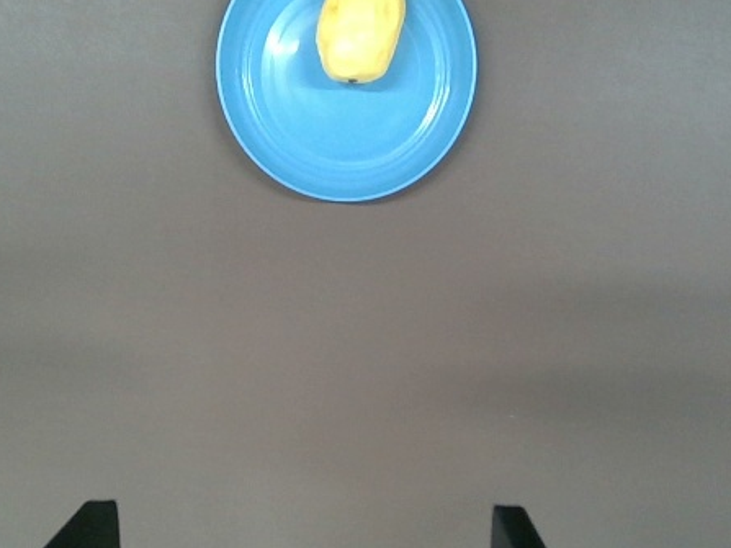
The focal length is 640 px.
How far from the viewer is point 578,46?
1.653 feet

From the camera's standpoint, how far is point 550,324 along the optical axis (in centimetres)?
55.4

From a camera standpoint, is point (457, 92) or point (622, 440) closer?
point (457, 92)

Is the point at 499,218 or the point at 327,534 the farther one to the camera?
the point at 327,534

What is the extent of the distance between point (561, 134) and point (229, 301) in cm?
31.1

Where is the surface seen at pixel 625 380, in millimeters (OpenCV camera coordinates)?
(232, 95, 565)

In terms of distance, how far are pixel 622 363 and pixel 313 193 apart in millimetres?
310

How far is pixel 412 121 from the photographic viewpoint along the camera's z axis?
0.51 m

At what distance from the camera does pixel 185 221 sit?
0.53 m

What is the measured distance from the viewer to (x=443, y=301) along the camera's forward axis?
549 mm

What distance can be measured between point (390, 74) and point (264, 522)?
1.388ft

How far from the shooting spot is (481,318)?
55.3cm

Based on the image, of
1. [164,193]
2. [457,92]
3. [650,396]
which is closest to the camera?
[457,92]

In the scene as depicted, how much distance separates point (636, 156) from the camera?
52.3 cm

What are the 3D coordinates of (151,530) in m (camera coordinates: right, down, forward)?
(-0.208, 0.249, 0.600)

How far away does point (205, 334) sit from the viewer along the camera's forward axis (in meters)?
0.56

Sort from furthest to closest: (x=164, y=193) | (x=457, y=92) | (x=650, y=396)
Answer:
1. (x=650, y=396)
2. (x=164, y=193)
3. (x=457, y=92)

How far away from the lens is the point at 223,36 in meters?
0.48

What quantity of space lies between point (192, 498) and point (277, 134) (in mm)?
348

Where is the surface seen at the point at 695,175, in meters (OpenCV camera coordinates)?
(0.272, -0.081, 0.527)

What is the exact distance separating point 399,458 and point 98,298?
30.7 cm

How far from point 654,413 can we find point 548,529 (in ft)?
0.49
